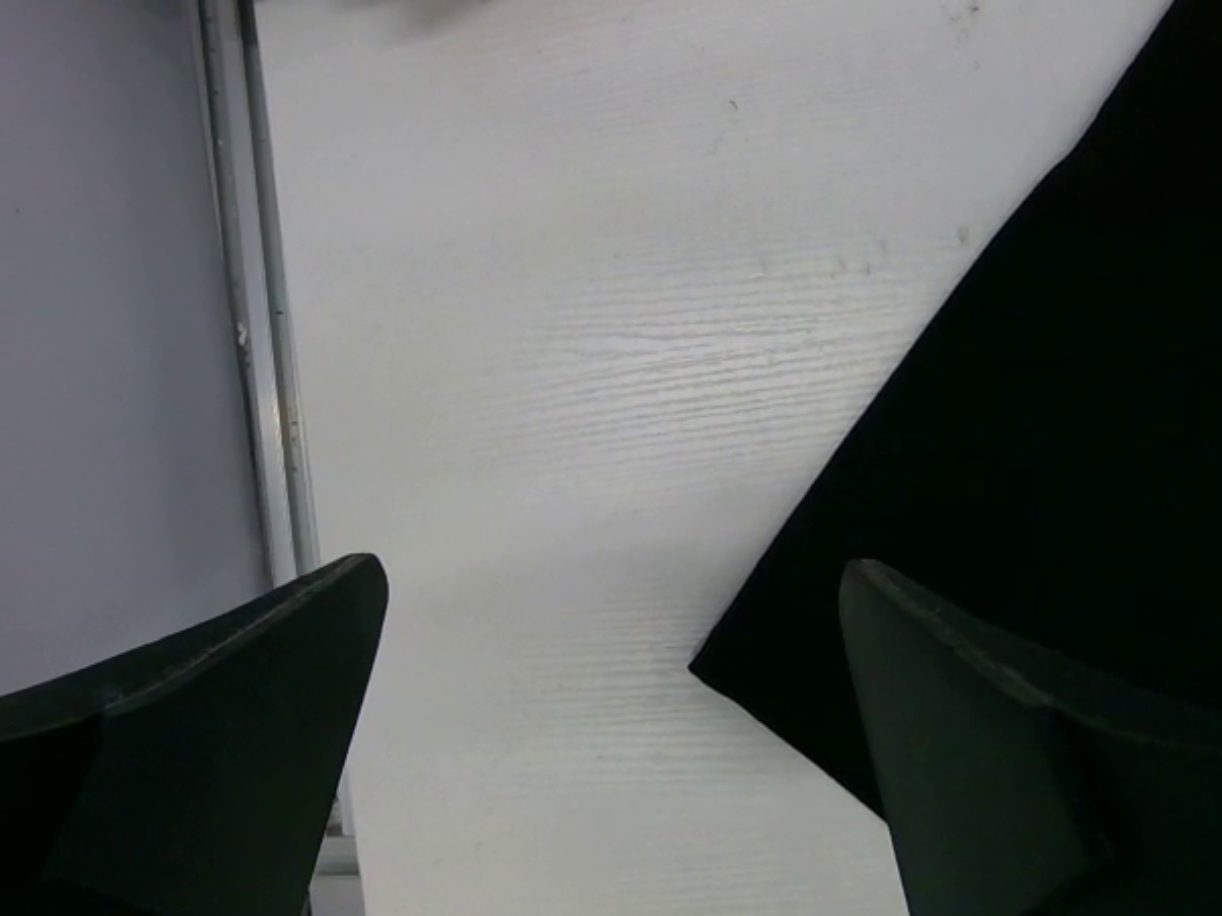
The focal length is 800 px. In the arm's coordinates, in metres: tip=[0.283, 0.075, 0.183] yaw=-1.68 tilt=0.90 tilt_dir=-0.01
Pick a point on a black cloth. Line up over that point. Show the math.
Black cloth: pixel (1087, 418)
Spot straight below the gripper: (676, 532)
Gap right in the picture: about 0.153 m
Gap up in the picture: about 0.044 m
Picture right, in the arm's axes = (cos(yaw), sin(yaw)) = (cos(-1.68), sin(-1.68)) = (-0.109, -0.994)
Picture up, in the arm's axes = (-sin(yaw), cos(yaw)) = (0.994, -0.109)
Move = gap right * picture right + gap up * picture up = 0.153 * (-0.109, -0.994) + 0.044 * (0.994, -0.109) = (0.027, -0.157) m
Goal = tip + move = (0.283, 0.075) + (0.027, -0.157) = (0.310, -0.082) m
Distance to move = sqrt(0.027^2 + (-0.157)^2) = 0.159 m
Already lined up (within 0.02 m)? 0.159 >= 0.02, so no
